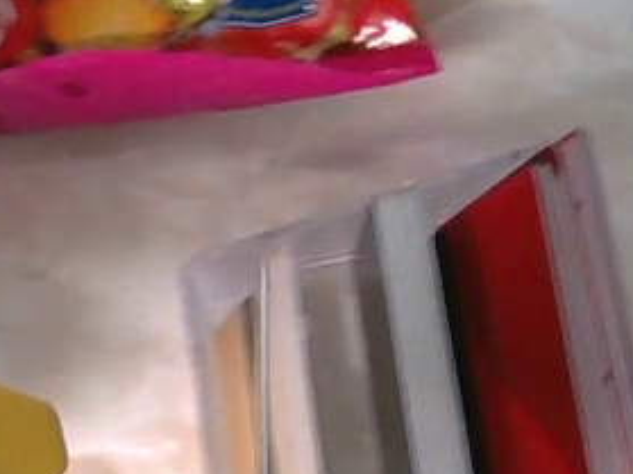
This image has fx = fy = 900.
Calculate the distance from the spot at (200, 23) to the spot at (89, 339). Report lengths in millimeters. Roughly 106 millimeters
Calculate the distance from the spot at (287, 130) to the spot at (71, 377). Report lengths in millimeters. Roughly 107 millimeters
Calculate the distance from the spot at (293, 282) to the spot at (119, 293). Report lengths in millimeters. Roughly 99 millimeters
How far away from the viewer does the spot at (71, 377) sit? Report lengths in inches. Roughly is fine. Roughly 11 inches
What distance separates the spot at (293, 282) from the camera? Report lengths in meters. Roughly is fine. Roughly 0.21 meters
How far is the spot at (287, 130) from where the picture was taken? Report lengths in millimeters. Roughly 288 millimeters
